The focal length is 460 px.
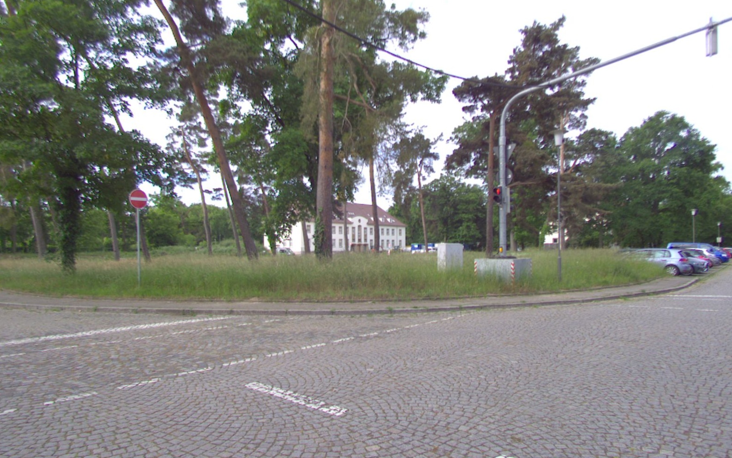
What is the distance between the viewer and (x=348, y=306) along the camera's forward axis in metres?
12.6

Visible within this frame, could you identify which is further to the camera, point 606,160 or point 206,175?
point 606,160

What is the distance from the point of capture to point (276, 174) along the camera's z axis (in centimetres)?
2871

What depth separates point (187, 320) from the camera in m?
10.6

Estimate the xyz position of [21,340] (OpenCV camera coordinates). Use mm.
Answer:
(-6122, 1927, 8042)

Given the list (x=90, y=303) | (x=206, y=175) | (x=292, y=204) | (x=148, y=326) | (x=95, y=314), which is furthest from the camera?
(x=206, y=175)

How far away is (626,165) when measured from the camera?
81021 mm

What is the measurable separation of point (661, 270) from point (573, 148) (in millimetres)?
52898

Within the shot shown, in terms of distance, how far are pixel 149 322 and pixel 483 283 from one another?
31.7 feet

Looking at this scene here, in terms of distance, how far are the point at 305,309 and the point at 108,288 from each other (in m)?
7.18

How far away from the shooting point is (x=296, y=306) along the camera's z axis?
1250 cm

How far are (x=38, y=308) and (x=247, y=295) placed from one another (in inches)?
235

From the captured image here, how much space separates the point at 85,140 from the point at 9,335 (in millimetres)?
9019

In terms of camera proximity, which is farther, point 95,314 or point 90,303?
point 90,303

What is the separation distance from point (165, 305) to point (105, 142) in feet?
19.9

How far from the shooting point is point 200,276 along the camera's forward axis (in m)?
14.2

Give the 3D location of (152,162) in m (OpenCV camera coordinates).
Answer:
(-8.43, -2.54, 18.21)

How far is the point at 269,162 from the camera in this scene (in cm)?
2608

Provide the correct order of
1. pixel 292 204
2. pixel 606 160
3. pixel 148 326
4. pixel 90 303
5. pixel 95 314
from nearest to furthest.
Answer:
1. pixel 148 326
2. pixel 95 314
3. pixel 90 303
4. pixel 292 204
5. pixel 606 160

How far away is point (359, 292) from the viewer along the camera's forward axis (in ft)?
44.5

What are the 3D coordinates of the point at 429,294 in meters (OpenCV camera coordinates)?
(1.85, 1.87, 13.58)

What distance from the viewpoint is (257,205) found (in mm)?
68591

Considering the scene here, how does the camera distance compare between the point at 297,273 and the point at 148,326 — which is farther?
the point at 297,273
